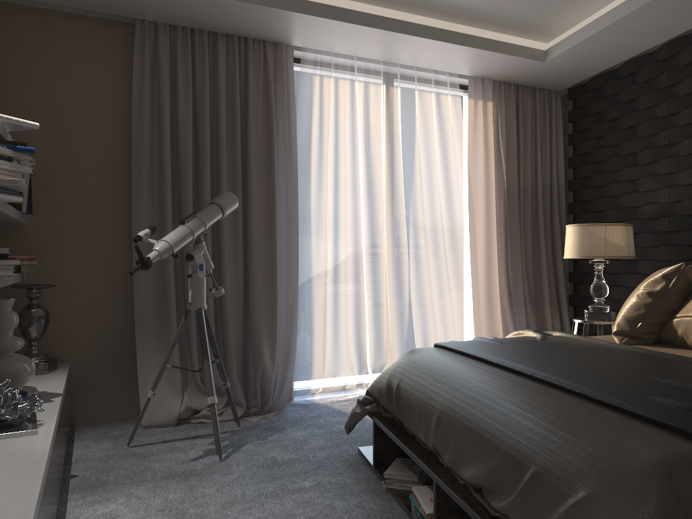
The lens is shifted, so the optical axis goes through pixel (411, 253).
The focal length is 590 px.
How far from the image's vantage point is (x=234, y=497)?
2.51 metres

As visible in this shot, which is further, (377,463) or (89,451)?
(89,451)

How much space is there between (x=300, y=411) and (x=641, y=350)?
2368 mm

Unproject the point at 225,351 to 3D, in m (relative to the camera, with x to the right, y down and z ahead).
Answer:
(-1.19, 0.62, 3.79)

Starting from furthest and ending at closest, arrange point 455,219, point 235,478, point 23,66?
point 455,219, point 23,66, point 235,478

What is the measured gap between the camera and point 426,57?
4.39m

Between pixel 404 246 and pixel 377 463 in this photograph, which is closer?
pixel 377 463

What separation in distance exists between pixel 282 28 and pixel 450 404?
2810mm

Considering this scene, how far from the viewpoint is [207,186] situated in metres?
3.79

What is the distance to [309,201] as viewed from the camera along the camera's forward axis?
4.24 m

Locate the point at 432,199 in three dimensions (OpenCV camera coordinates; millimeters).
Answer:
(165, -427, 4705)

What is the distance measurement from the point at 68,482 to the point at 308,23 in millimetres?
2858

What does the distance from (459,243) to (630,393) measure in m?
3.14

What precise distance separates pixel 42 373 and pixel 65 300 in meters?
0.52

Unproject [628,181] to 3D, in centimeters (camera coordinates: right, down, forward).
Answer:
(164, -54, 449)

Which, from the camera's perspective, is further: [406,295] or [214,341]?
[406,295]

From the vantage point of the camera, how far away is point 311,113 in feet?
13.9

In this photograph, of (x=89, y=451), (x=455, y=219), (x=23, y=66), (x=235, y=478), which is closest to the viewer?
(x=235, y=478)

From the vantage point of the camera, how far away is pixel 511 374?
2.14m

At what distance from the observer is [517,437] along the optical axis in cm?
169

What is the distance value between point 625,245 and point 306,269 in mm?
2164

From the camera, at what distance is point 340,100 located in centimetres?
432

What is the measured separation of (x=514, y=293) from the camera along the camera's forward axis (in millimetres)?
4962
